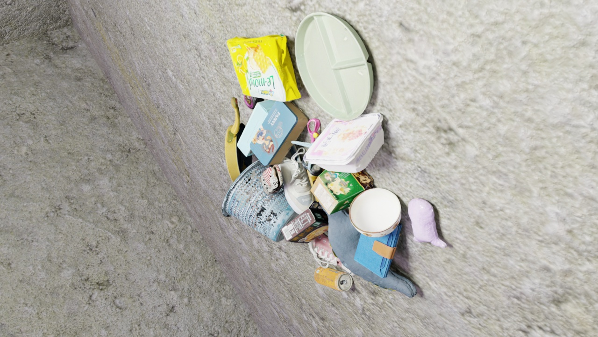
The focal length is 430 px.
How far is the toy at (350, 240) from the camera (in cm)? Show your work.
Edges: (332, 213), (409, 297)
True size ≈ 29.2 cm
Size in the image = sqrt((409 - 332)^2 + (297 - 213)^2) = 114 px
Depth = focal length * true size / size in the image = 430 * 29.2 / 114 = 110.1 cm
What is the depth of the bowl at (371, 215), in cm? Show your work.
Edges: (348, 213), (401, 213)
True size ≈ 11.6 cm
Size in the image = 401 - 348 = 53 px
Depth = focal length * true size / size in the image = 430 * 11.6 / 53 = 94.1 cm
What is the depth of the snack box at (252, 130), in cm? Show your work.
Edges: (267, 100), (243, 154)
True size ≈ 16.5 cm
Size in the image = sqrt((267 - 243)^2 + (154 - 100)^2) = 59 px
Depth = focal length * true size / size in the image = 430 * 16.5 / 59 = 120.3 cm
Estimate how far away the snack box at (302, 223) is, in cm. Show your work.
Edges: (286, 240), (323, 210)
True size ≈ 13.0 cm
Size in the image = sqrt((323 - 286)^2 + (240 - 210)^2) = 48 px
Depth = focal length * true size / size in the image = 430 * 13.0 / 48 = 116.5 cm
